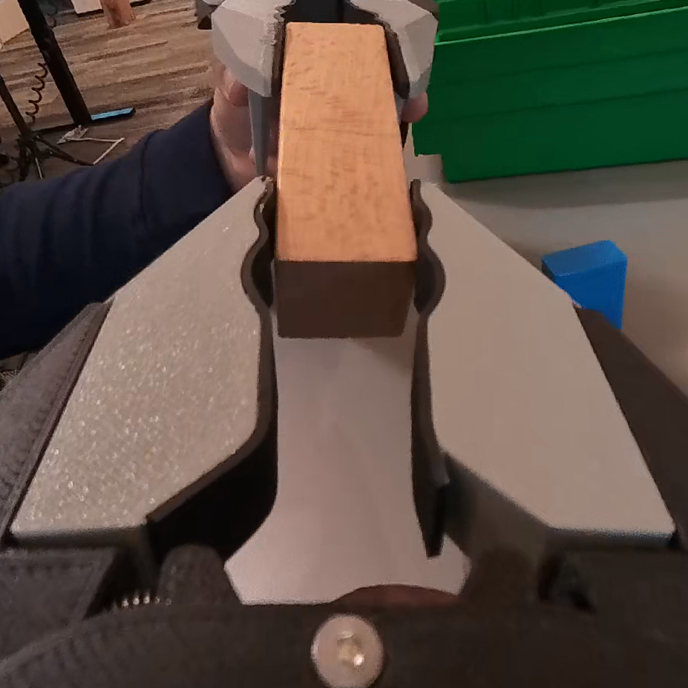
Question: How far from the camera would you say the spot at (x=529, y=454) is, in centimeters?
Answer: Its depth is about 7 cm.

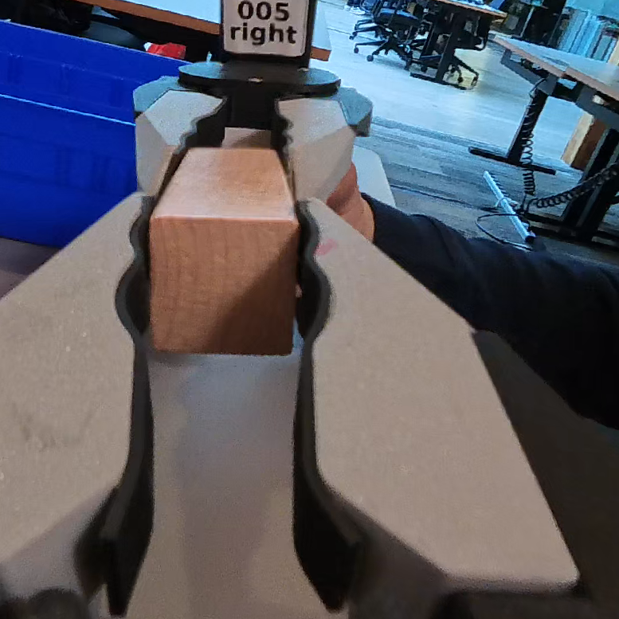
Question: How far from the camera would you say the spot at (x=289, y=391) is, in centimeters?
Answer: Its depth is about 37 cm.

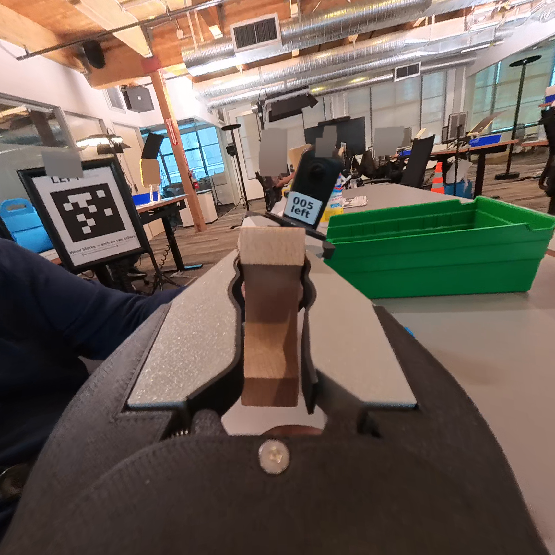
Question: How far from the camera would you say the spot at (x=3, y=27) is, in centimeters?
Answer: Its depth is about 309 cm.

